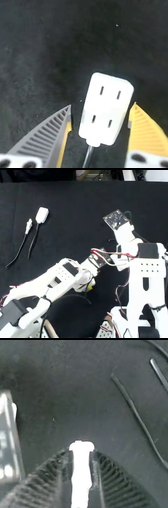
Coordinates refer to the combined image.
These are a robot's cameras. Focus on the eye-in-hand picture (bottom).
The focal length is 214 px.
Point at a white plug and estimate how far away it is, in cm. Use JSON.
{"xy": [80, 478], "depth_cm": 12.1}
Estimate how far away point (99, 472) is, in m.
0.11
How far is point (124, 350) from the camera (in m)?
0.21
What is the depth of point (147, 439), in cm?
23.8
